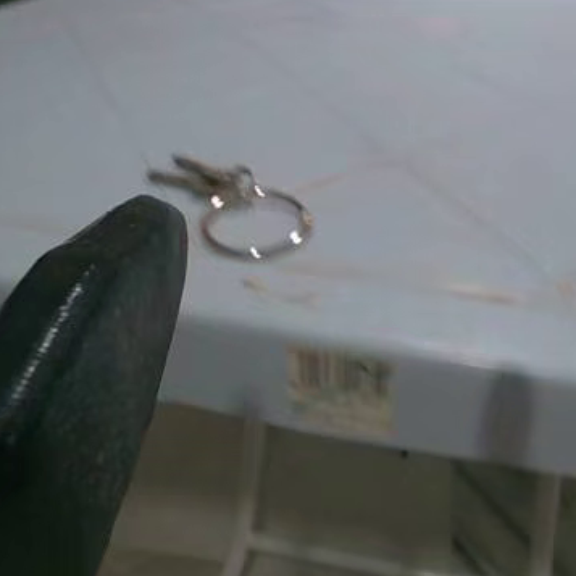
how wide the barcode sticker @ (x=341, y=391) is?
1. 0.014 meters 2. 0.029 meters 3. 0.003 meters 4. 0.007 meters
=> 2.
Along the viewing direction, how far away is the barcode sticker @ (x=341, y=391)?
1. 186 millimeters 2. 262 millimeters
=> 1.
